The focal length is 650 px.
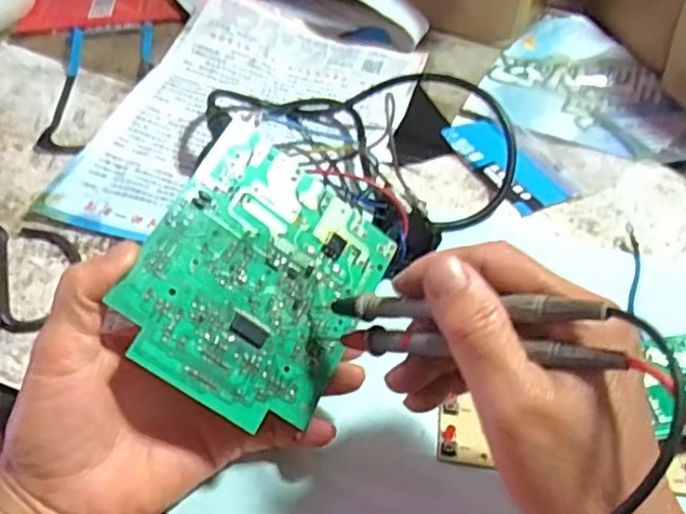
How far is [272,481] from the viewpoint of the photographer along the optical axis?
312 millimetres

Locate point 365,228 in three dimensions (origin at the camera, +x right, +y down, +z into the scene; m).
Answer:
(0.012, -0.015, 0.343)

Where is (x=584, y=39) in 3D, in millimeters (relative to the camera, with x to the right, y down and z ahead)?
(210, -189, 565)

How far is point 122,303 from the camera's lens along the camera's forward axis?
27.7 cm

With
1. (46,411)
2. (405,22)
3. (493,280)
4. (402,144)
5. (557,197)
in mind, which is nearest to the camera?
(493,280)

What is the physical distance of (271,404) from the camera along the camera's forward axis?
300 millimetres

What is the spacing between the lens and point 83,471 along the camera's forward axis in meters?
0.278

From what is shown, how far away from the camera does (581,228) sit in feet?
1.427

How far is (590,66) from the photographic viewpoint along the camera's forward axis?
1.782ft

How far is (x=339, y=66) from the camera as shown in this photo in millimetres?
561

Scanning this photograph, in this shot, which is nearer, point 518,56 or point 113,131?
point 113,131

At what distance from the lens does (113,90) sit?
55.3 centimetres

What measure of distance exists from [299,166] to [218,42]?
10.84 inches

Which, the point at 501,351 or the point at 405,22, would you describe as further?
the point at 405,22

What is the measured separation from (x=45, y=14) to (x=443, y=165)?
437 millimetres

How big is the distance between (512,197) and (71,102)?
0.358 meters

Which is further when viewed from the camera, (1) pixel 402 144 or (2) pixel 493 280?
(1) pixel 402 144

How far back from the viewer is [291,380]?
305 mm

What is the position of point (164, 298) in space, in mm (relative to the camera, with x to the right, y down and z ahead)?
(-78, 18, 286)

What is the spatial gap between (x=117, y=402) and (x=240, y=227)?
96mm

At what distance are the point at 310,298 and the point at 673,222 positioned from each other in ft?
0.850

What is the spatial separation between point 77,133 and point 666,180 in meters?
0.438

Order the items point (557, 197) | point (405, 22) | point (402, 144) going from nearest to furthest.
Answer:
1. point (557, 197)
2. point (402, 144)
3. point (405, 22)
